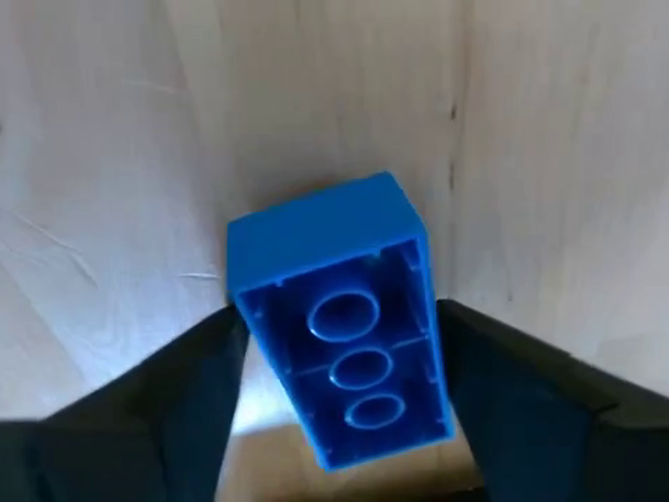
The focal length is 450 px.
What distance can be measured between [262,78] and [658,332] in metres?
0.146

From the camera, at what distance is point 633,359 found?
158mm

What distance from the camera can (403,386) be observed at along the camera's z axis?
0.102m

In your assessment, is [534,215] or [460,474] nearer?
[534,215]

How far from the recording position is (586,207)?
0.110 metres

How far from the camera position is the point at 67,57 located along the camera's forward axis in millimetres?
68

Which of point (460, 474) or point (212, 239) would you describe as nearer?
point (212, 239)

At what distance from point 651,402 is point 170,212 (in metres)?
0.084

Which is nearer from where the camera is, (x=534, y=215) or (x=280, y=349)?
(x=280, y=349)

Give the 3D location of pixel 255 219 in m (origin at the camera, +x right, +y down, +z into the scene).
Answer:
(-0.015, -0.006, 0.087)

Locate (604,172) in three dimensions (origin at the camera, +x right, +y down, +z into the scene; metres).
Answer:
(0.059, -0.017, 0.105)

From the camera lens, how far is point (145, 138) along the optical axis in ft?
0.257

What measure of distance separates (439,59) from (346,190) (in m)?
0.028

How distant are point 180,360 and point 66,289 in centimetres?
4.0

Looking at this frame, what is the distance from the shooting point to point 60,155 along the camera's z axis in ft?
0.251

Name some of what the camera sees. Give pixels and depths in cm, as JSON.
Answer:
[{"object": "blue block", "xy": [340, 339], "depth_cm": 8.5}]

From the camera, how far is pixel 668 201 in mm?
115

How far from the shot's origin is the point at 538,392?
0.069 m
